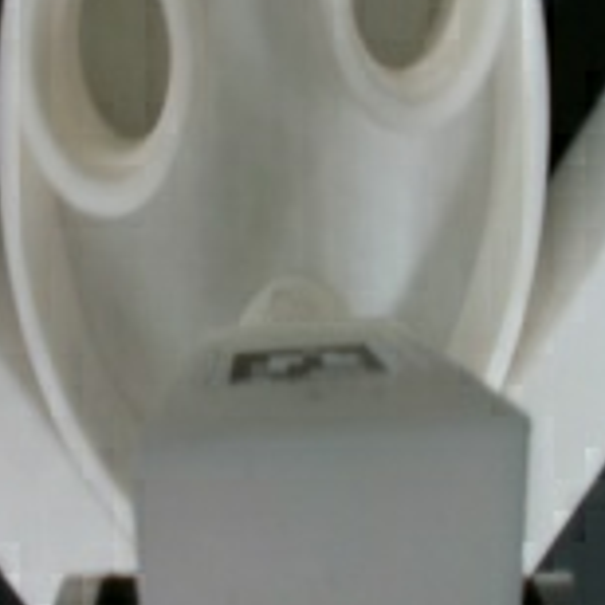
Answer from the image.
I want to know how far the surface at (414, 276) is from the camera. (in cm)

approx. 13.9 cm

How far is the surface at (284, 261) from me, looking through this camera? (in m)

approx. 0.141 m

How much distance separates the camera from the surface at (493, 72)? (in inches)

approx. 4.9 in

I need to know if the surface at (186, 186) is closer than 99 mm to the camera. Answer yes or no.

no

